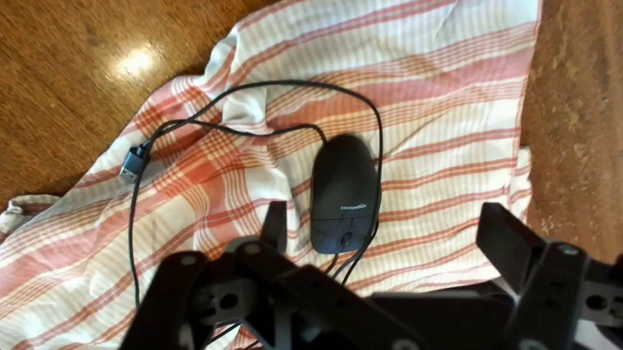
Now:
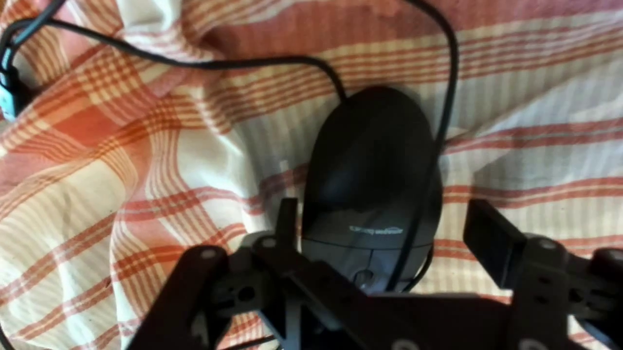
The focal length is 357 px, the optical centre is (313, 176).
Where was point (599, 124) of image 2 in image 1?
[443, 143]
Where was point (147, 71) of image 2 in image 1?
[236, 140]
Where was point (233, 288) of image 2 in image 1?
on the gripper
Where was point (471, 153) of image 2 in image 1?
[390, 163]
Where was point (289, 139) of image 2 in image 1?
[300, 166]
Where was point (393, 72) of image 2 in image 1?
[350, 127]
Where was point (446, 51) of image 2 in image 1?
[374, 116]
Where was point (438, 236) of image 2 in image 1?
[380, 211]
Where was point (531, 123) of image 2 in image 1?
[415, 145]
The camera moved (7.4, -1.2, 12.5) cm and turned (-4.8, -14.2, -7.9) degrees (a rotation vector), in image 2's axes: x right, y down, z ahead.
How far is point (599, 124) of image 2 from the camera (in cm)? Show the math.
Same point in image 1: (443, 143)
Lens distortion: small
Without the rotation = (443, 143) rotated by (4.8, 14.2, 7.9) degrees = (564, 133)
Shift in x = 564 - 599 = -35 px
Pixels from centre = 564 - 313 = 251 px
Depth = (focal length · move right - pixels from centre · move ahead) / shift = (357 · 7.4 - 251 · 12.5) / (-35) = (2641.8 - 3137.5) / (-35) = -495.7 / (-35) = 14.2 cm
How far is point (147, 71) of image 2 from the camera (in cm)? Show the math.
Same point in image 1: (236, 140)
Lens distortion: small
Without the rotation = (236, 140) rotated by (4.8, 14.2, 7.9) degrees = (333, 106)
Shift in x = 333 - 147 = 186 px
Pixels from centre = 333 - 313 = 20 px
Depth = (focal length · move right - pixels from centre · move ahead) / shift = (357 · 7.4 - 20 · 12.5) / 186 = (2641.8 - 250) / 186 = 2391.8 / 186 = 12.9 cm
